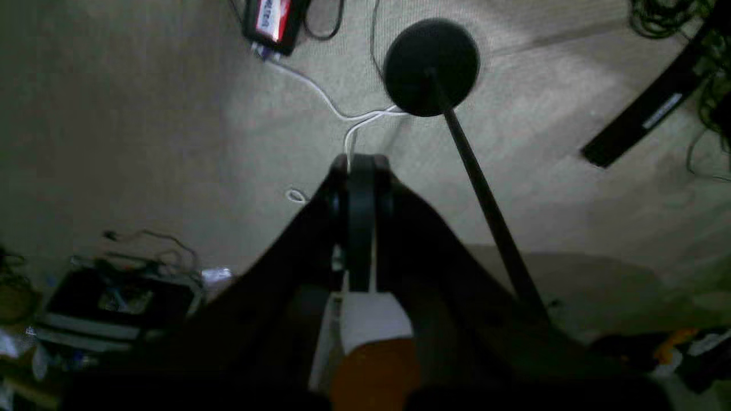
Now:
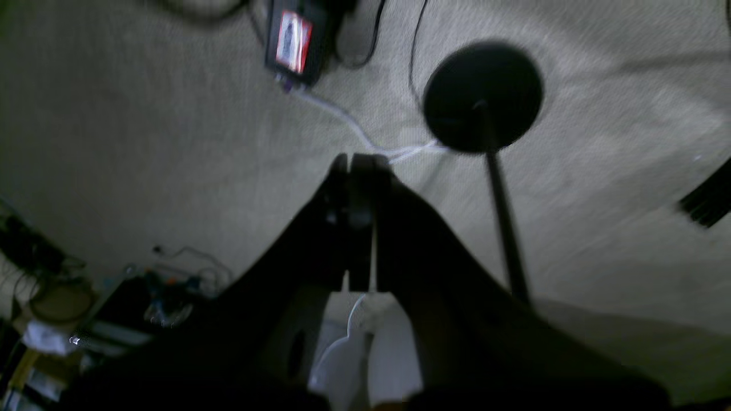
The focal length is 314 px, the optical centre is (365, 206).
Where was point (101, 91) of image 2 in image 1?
[53, 64]
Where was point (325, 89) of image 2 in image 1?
[295, 60]
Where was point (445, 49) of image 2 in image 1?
[400, 26]
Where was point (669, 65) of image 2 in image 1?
[568, 39]
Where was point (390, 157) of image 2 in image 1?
[356, 123]
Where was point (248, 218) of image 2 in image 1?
[215, 193]
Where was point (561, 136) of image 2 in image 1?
[493, 99]
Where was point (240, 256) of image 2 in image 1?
[205, 235]
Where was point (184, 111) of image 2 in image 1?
[149, 83]
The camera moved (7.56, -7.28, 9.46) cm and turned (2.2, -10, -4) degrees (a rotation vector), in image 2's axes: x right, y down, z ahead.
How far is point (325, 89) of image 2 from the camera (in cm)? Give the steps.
In image 1: (295, 60)
Lens distortion: small
Without the rotation = (295, 60) rotated by (-2.2, 10, 4) degrees = (361, 75)
Shift in x = 361 - 325 = 36 px
Pixels from centre = 361 - 365 = -4 px
Depth = (focal length * move right - pixels from centre * move ahead) / shift = (314 * 7.56 - (-4) * 9.46) / 36 = (2373.84 - (-37.84)) / 36 = 2411.68 / 36 = 67.0 cm
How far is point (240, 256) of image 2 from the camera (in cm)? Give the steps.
In image 1: (205, 235)
Lens distortion: small
Without the rotation = (205, 235) rotated by (-2.2, 10, 4) degrees = (267, 236)
Shift in x = 267 - 240 = 27 px
Pixels from centre = 267 - 365 = -98 px
Depth = (focal length * move right - pixels from centre * move ahead) / shift = (314 * 7.56 - (-98) * 9.46) / 27 = (2373.84 - (-927.08)) / 27 = 3300.92 / 27 = 122.3 cm
